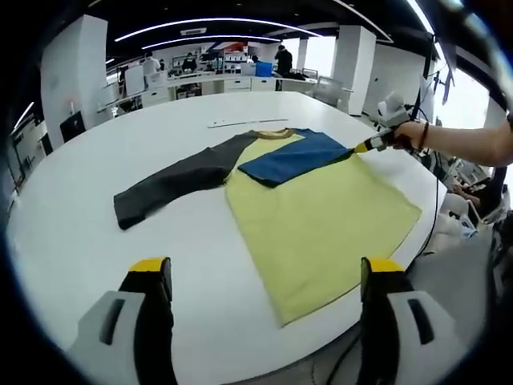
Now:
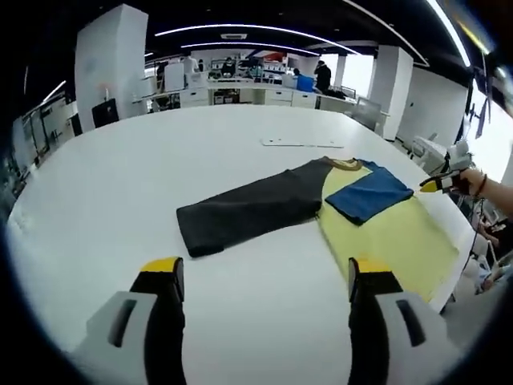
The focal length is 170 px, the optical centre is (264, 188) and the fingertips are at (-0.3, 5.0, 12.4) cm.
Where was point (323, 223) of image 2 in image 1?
[229, 189]
